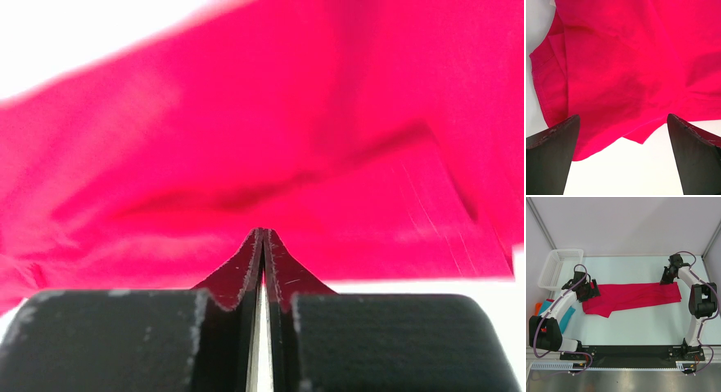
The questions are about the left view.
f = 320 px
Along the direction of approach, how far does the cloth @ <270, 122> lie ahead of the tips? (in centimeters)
about 5.3 centimeters
